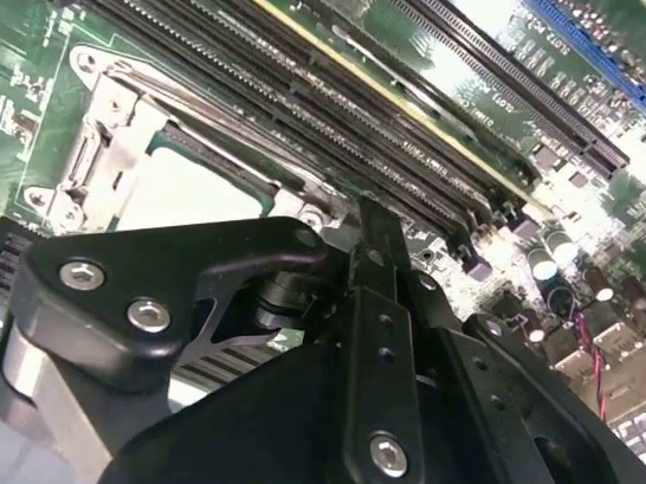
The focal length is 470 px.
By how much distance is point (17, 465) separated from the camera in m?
0.17

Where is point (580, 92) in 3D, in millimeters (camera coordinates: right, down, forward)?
(77, -44, 137)

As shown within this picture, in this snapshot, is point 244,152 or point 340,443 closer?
point 340,443

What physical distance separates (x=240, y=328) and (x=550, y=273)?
116mm

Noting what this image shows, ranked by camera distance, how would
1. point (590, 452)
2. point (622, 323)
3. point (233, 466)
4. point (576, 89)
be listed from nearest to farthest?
point (233, 466) → point (590, 452) → point (576, 89) → point (622, 323)

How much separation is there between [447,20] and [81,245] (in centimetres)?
10.1

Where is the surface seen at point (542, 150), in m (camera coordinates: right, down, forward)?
(0.070, -0.029, 0.146)

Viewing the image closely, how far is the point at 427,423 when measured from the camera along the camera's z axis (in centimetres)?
8.0

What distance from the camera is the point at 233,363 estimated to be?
0.690 feet

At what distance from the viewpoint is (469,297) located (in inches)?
7.24

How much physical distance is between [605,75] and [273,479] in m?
0.14

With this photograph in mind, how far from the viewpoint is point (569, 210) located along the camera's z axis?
0.16 m

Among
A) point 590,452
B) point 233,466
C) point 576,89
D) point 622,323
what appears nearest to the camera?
point 233,466

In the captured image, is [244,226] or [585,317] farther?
[585,317]

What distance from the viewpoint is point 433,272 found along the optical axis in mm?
178

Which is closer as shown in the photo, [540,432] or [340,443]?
[340,443]

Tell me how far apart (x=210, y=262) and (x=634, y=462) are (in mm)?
88

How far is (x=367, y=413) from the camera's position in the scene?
0.07 metres

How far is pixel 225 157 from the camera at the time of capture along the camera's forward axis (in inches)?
5.94

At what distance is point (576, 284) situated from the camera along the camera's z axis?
0.17 metres

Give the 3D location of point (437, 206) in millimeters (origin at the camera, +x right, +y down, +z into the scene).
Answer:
(39, -12, 159)

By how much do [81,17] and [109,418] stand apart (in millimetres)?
118

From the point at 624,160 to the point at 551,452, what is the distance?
0.09m
